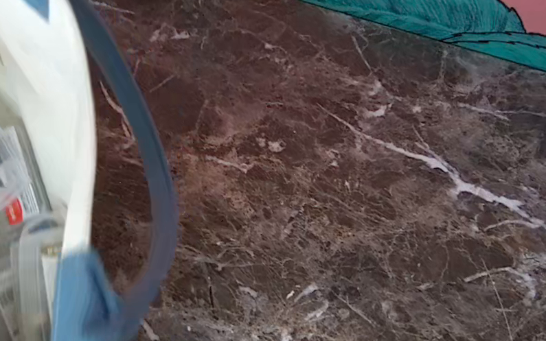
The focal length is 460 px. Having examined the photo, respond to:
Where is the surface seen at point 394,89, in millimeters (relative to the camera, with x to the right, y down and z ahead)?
(118, -78, 485)

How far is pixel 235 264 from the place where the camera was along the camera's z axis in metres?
0.41

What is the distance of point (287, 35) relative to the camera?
498 millimetres

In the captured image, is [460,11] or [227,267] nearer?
[227,267]

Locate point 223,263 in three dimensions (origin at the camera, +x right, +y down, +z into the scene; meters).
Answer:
(-0.046, 0.075, 0.407)

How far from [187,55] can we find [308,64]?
0.420ft

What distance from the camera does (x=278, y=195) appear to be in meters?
0.43

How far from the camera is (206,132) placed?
17.75 inches

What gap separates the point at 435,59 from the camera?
0.50 meters

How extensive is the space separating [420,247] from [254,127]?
179mm

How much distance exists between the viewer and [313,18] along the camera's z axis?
50.8 centimetres

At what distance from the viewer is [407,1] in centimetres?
48.9

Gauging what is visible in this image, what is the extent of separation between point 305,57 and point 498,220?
0.746 feet

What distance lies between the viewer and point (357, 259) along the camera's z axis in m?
0.42

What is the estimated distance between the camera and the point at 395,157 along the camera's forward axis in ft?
1.50

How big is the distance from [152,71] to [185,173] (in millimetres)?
115

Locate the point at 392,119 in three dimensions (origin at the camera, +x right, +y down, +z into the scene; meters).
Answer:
(0.113, -0.048, 0.472)

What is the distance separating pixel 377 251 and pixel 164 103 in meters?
0.24

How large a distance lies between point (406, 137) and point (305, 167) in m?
0.10
